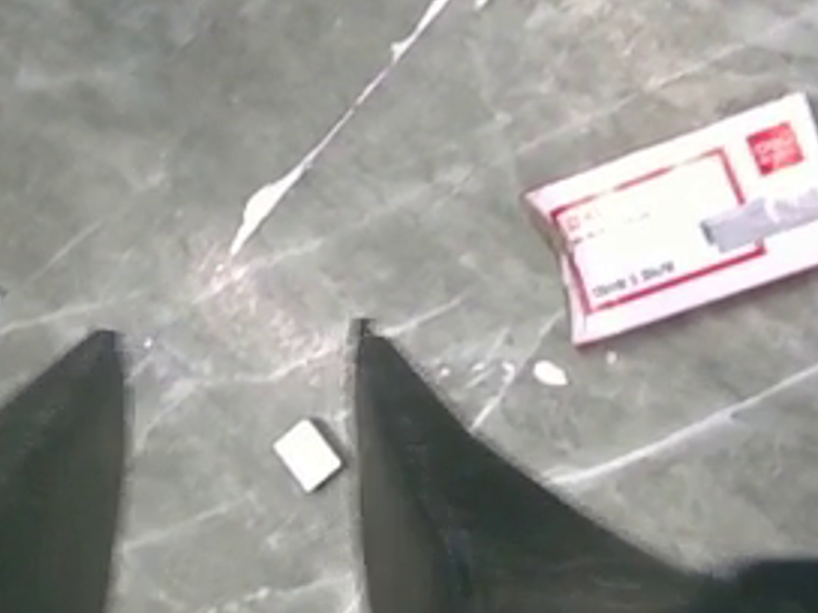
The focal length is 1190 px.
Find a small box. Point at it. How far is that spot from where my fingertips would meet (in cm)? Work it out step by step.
Where the fingertips would meet: at (235, 358), depth ≈ 14.9 cm
Small box: at (726, 208), depth ≈ 26.9 cm
Forward = object depth − fingertip depth = 26.9 − 14.9 = 12.0 cm
Right of the fingertips ≈ 10.8 cm
Down from the fingertips ≈ -1.9 cm
Straight-line distance = √(forward² + right² + down²) = √(12.0² + 10.8² + (-1.9)²) = 16.3 cm
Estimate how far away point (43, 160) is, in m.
0.347
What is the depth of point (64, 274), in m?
0.341
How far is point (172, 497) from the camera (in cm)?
32.2
